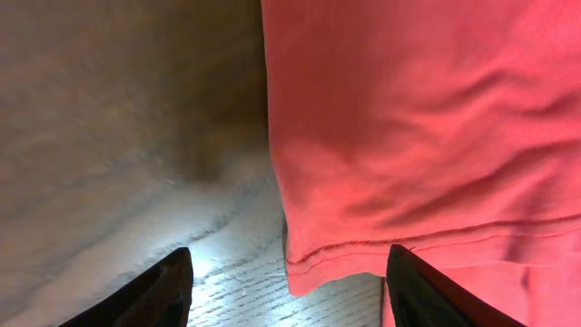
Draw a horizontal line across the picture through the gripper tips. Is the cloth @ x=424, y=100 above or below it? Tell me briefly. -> The cloth @ x=424, y=100 appears above the gripper tips in the picture.
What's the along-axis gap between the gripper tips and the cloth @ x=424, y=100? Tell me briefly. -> Looking down the gripper's axis, the fingertips are behind the cloth @ x=424, y=100 by 5.7 cm.
